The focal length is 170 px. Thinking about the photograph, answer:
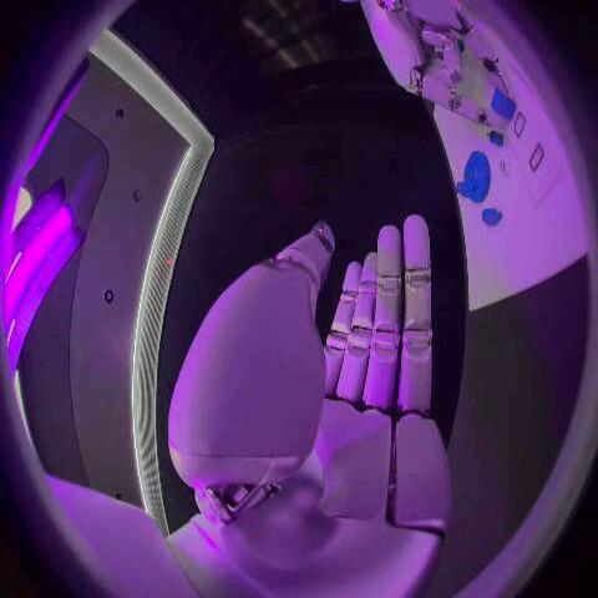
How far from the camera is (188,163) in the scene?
177.3cm

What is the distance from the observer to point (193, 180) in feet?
5.575

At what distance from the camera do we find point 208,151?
1866 mm
